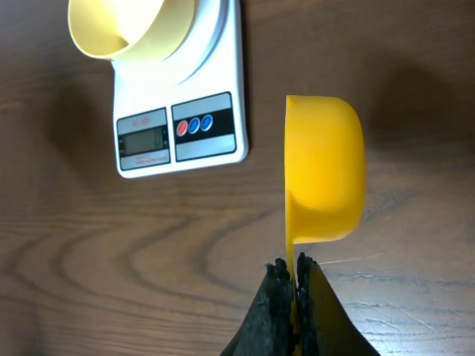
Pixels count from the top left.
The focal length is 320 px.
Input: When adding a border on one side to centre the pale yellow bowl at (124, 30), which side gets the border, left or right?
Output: left
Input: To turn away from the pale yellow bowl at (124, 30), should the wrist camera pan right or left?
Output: right
